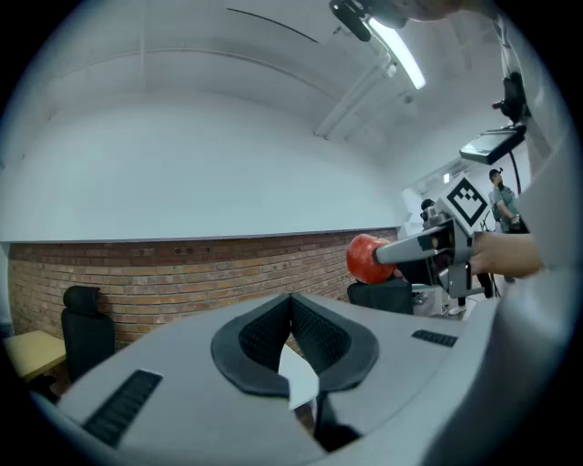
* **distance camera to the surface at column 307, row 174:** 1.26 m
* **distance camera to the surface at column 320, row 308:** 0.08 m
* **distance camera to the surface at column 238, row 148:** 0.95 m
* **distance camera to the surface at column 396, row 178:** 2.51 m
